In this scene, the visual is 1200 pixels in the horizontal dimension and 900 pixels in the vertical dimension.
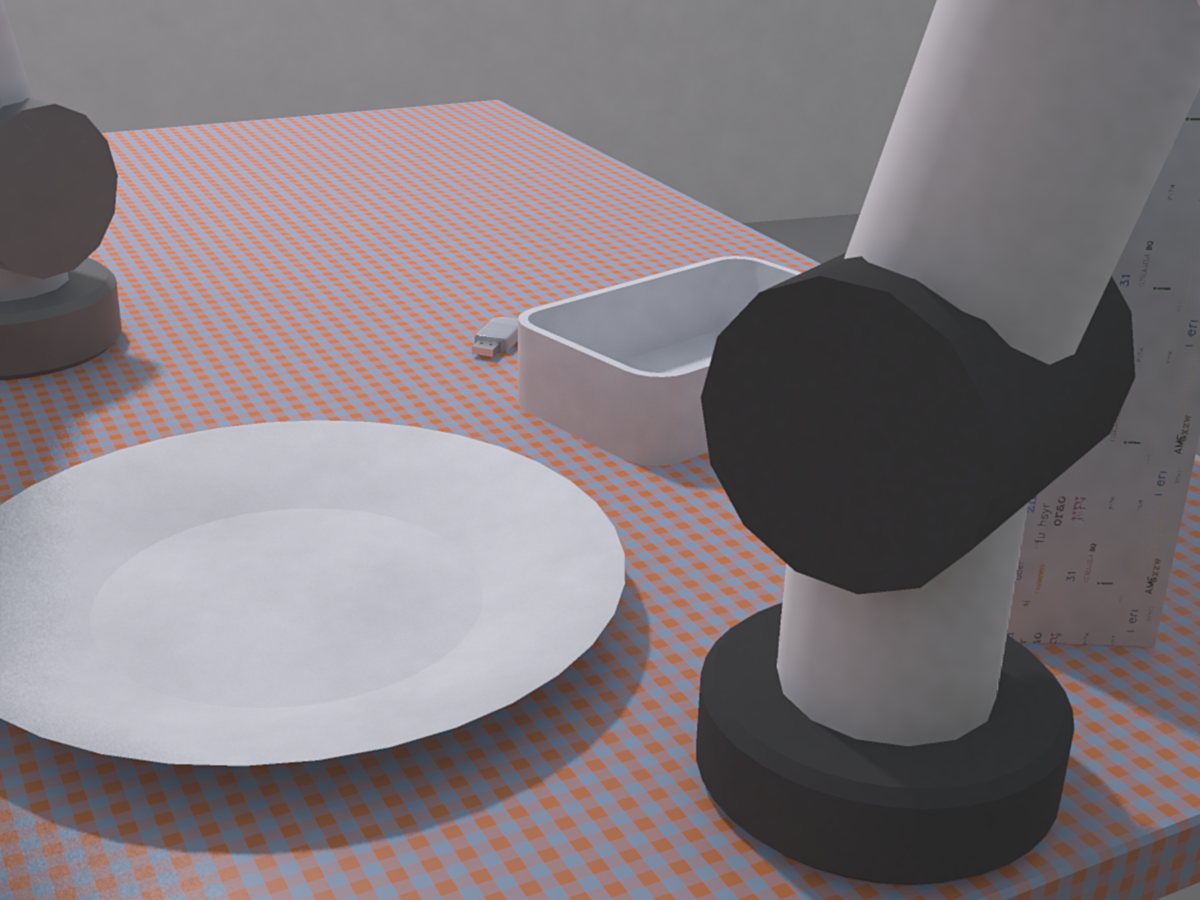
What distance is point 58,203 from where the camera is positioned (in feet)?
2.502

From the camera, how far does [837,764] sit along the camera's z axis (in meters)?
0.445

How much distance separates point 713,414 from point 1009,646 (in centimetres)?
14.8

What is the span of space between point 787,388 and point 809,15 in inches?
111.39

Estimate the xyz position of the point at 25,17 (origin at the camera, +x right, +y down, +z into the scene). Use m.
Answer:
(-0.972, -0.732, 2.593)

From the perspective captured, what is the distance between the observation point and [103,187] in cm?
78.4

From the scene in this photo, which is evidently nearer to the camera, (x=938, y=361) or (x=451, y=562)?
(x=938, y=361)

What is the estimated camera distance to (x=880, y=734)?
454 mm

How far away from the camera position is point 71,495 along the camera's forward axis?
0.623 metres

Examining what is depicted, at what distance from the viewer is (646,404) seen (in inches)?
27.17

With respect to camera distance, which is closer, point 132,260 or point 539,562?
point 539,562

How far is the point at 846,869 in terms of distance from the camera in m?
0.446

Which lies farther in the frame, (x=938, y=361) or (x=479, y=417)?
(x=479, y=417)

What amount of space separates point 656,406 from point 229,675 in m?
0.241

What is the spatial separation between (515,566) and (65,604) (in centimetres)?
16.8

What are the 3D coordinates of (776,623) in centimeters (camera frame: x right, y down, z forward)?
(5.9, 5.8, 51.4)

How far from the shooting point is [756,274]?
84.0 cm
